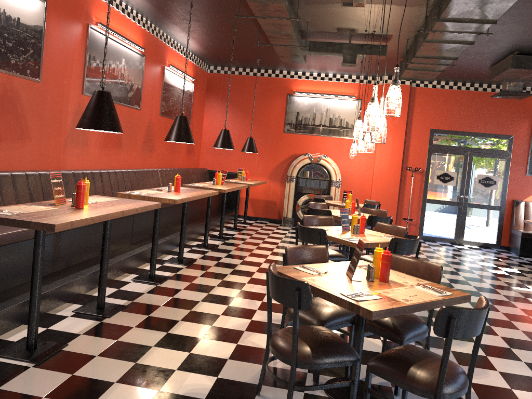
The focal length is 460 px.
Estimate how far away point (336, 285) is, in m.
2.93
